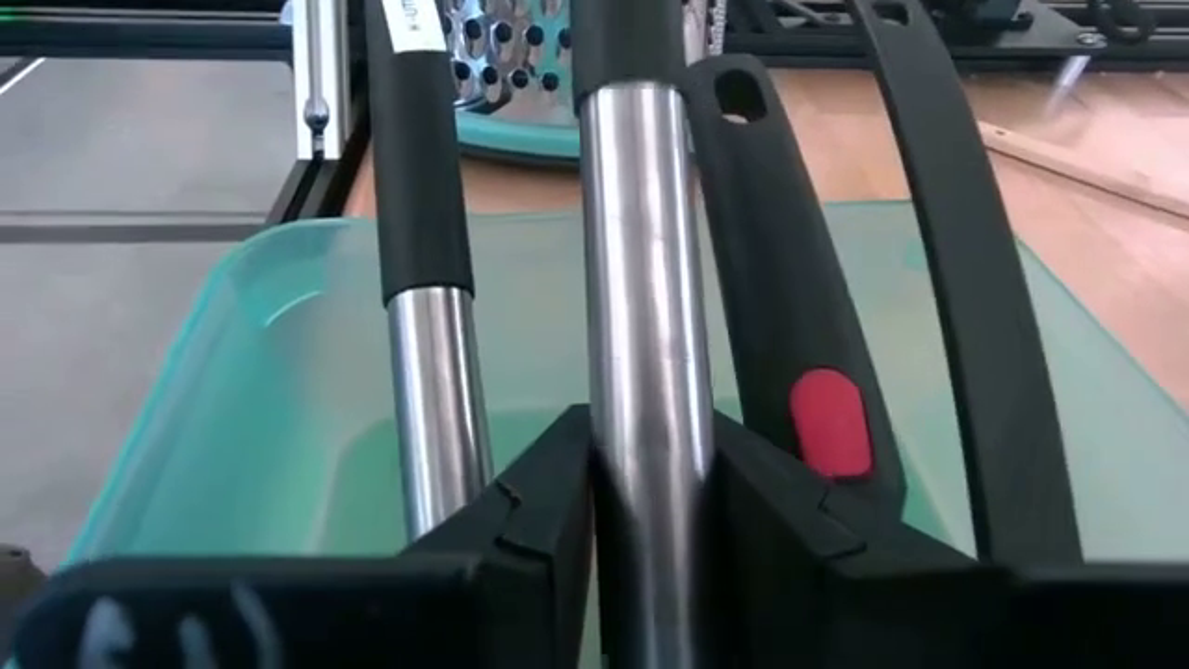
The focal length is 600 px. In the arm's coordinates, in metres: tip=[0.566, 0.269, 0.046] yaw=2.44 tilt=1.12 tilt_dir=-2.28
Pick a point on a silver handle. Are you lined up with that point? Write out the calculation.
Silver handle: at (649, 437)
Where the gripper would land if lowered straight down: (650, 433)
Error right in the picture ≈ -0.003 m
Error up in the picture ≈ -0.016 m
Picture right, in the arm's axes = (cos(yaw), sin(yaw)) = (cos(2.44), sin(2.44)) = (-0.764, 0.645)
Picture up, in the arm's axes = (-sin(yaw), cos(yaw)) = (-0.645, -0.764)
Move = error right × picture right + error up × picture up = -0.003 × (-0.764, 0.645) + (-0.016) × (-0.645, -0.764) = (0.013, 0.010) m
New position = tip + move = (0.566, 0.269) + (0.013, 0.010) = (0.579, 0.279) m
Distance to move = √(0.013² + 0.010²) = 0.016 m
Lined up (within 0.02 m)? 0.016 < 0.02, so yes
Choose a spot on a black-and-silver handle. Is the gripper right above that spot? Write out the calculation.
Black-and-silver handle: at (426, 279)
Where the gripper would land if lowered straight down: (650, 433)
Error right in the picture ≈ -0.043 m
Error up in the picture ≈ 0.025 m
Picture right, in the arm's axes = (cos(yaw), sin(yaw)) = (cos(2.44), sin(2.44)) = (-0.764, 0.645)
Picture up, in the arm's axes = (-sin(yaw), cos(yaw)) = (-0.645, -0.764)
Move = error right × picture right + error up × picture up = -0.043 × (-0.764, 0.645) + 0.025 × (-0.645, -0.764) = (0.017, -0.047) m
New position = tip + move = (0.566, 0.269) + (0.017, -0.047) = (0.583, 0.222) m
Distance to move = √(0.017² + (-0.047)²) = 0.050 m
Lined up (within 0.02 m)? 0.050 ≥ 0.02, so no
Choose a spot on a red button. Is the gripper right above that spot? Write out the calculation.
Red button: at (833, 424)
Where the gripper would land if lowered straight down: (650, 433)
Error right in the picture ≈ 0.031 m
Error up in the picture ≈ -0.001 m
Picture right, in the arm's axes = (cos(yaw), sin(yaw)) = (cos(2.44), sin(2.44)) = (-0.764, 0.645)
Picture up, in the arm's axes = (-sin(yaw), cos(yaw)) = (-0.645, -0.764)
Move = error right × picture right + error up × picture up = 0.031 × (-0.764, 0.645) + (-0.001) × (-0.645, -0.764) = (-0.023, 0.021) m
New position = tip + move = (0.566, 0.269) + (-0.023, 0.021) = (0.543, 0.290) m
Distance to move = √((-0.023)² + 0.021²) = 0.031 m
Lined up (within 0.02 m)? 0.031 ≥ 0.02, so no
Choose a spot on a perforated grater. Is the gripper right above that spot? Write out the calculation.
Perforated grater: at (511, 75)
Where the gripper would land if lowered straight down: (650, 433)
Error right in the picture ≈ -0.046 m
Error up in the picture ≈ 0.195 m
Picture right, in the arm's axes = (cos(yaw), sin(yaw)) = (cos(2.44), sin(2.44)) = (-0.764, 0.645)
Picture up, in the arm's axes = (-sin(yaw), cos(yaw)) = (-0.645, -0.764)
Move = error right × picture right + error up × picture up = -0.046 × (-0.764, 0.645) + 0.195 × (-0.645, -0.764) = (-0.091, -0.179) m
New position = tip + move = (0.566, 0.269) + (-0.091, -0.179) = (0.475, 0.090) m
Distance to move = √((-0.091)² + (-0.179)²) = 0.201 m
Lined up (within 0.02 m)? 0.201 ≥ 0.02, so no
